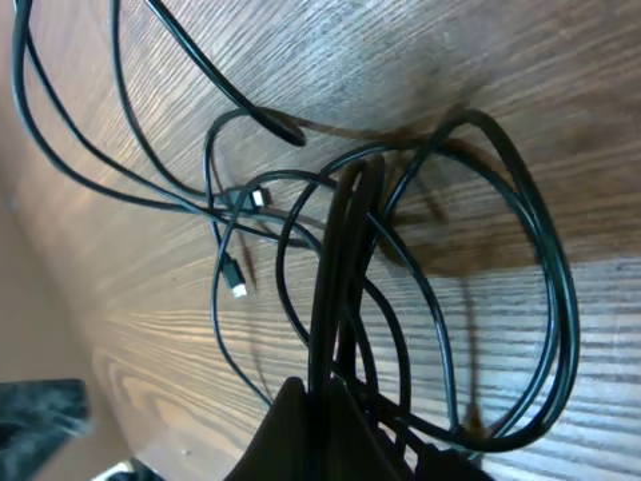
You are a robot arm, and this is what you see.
Which object lies further away from the lens, the spot at pixel x=636, y=142 or the spot at pixel x=175, y=315? Reply in plain English. The spot at pixel x=175, y=315 is more distant.
Does the spot at pixel x=143, y=104 sit beyond the 40 cm mark from the camera? Write 1 for yes and 0 for no. 0
For my depth test, please say which of the spot at pixel x=565, y=410 and the spot at pixel x=510, y=27 is the farther object. Reply in plain English. The more distant is the spot at pixel x=565, y=410.
I need the actual distance from the spot at pixel x=630, y=167 to the spot at pixel x=175, y=315, not the on-screen one. Reply in plain English. 33.4 cm or so.
Between the spot at pixel x=534, y=374 and the spot at pixel x=565, y=410, what's the distance? Reply in plain English. It comes to 1.4 cm.
what is distance of the spot at pixel x=630, y=167 to the camera
Reply in plain English. About 10.5 cm from the camera.
what is distance of the spot at pixel x=534, y=374 to the camera
Reply in plain English. Approximately 14.4 cm.
Say how far the spot at pixel x=636, y=142 is from the spot at pixel x=510, y=27. Reply in plain English. ~4.2 cm
